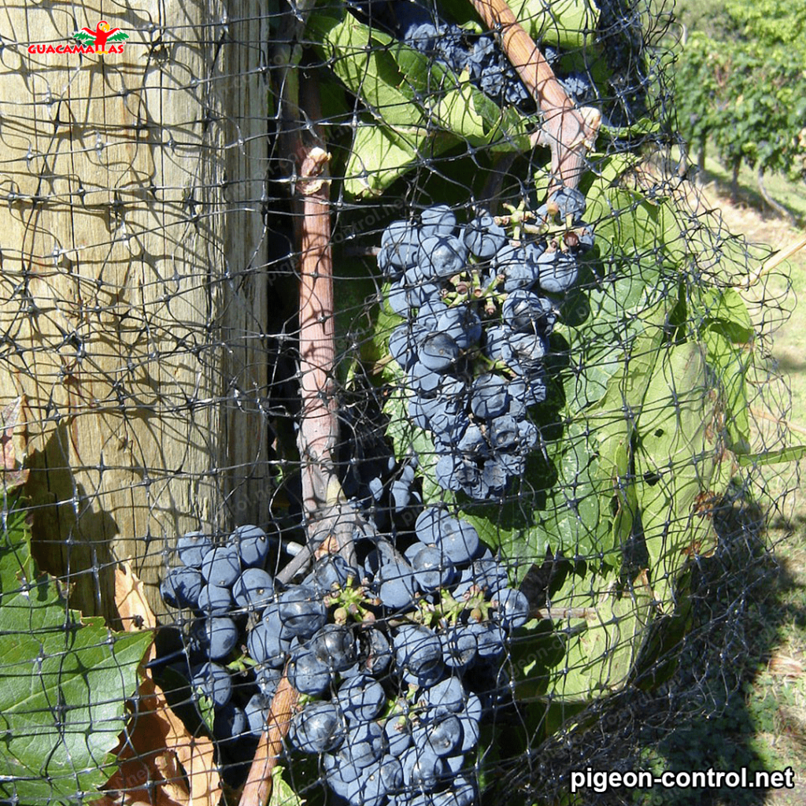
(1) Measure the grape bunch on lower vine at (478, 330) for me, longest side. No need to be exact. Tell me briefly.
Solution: Somewhere around 9 centimeters.
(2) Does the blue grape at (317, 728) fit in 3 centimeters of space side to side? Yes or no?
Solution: yes
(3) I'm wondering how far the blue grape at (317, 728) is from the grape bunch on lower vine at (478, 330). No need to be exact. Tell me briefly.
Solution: Close to 14 centimeters.
